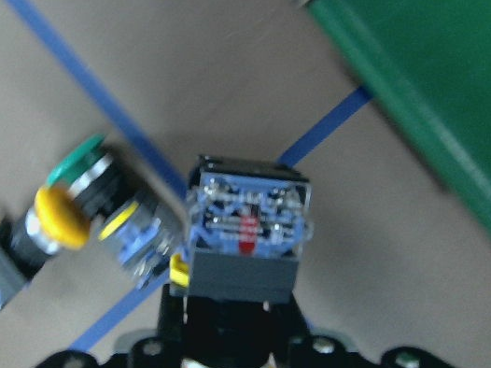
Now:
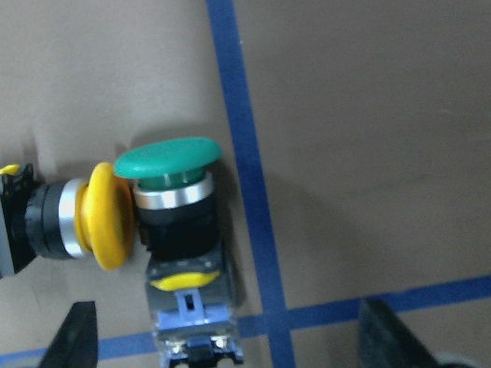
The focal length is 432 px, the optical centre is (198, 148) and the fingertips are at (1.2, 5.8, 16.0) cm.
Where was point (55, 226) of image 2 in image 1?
[29, 240]
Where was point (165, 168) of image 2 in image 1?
[70, 162]
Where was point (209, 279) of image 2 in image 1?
[134, 212]
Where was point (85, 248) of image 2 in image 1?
[56, 240]
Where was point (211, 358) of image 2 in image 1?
[165, 261]
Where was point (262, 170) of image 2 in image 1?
[147, 135]
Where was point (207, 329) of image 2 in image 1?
[149, 244]
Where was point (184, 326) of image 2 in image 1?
[136, 251]
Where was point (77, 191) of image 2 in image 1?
[34, 211]
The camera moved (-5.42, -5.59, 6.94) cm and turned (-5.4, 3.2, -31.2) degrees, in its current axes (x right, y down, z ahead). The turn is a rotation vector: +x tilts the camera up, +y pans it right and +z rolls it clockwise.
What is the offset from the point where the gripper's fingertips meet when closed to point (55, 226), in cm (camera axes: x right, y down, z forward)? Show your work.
Match in image 1: (29, 240)
Lens distortion: small
Without the rotation = (29, 240) rotated by (5.4, -3.2, 31.2) degrees = (-10, 93)
Parallax in y = 93 − 226 = -133 px
Pixels from centre = 93 − 148 = -55 px
Depth = (focal length × move down − pixels from centre × move ahead) ÷ parallax = (432 × (-5.59) − (-55) × 6.94) ÷ (-133) = (-2414.88 − (-381.7)) ÷ (-133) = -2033.18 ÷ (-133) = 15.3 cm
Right of the camera = (x − centre x) × depth ÷ focal length = (55 − 198) × 15.3 ÷ 432 = -5.1 cm
Down from the camera = (y − centre y) × depth ÷ focal length = (226 − 148) × 15.3 ÷ 432 = 2.8 cm
From the fingertips = (right, down, depth) − fingertips = (-5.1, 2.8, 15.3) − (1.2, 5.8, 16.0) = (-6.3, -3.0, -0.7) cm
Is that point where the fingertips would close? no
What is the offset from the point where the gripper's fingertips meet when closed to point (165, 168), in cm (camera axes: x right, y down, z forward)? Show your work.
Match in image 1: (70, 162)
Lens distortion: small
Without the rotation = (70, 162) rotated by (5.4, -3.2, 31.2) degrees = (66, 46)
Parallax in y = 46 − 168 = -122 px
Pixels from centre = 46 − 148 = -102 px
Depth = (focal length × move down − pixels from centre × move ahead) ÷ parallax = (432 × (-5.59) − (-102) × 6.94) ÷ (-122) = (-2414.88 − (-707.88)) ÷ (-122) = -1707 ÷ (-122) = 14.0 cm
Right of the camera = (x − centre x) × depth ÷ focal length = (165 − 198) × 14.0 ÷ 432 = -1.1 cm
Down from the camera = (y − centre y) × depth ÷ focal length = (168 − 148) × 14.0 ÷ 432 = 0.6 cm
From the fingertips = (right, down, depth) − fingertips = (-1.1, 0.6, 14.0) − (1.2, 5.8, 16.0) = (-2.3, -5.2, -2.0) cm
Is that point where the fingertips would close? no
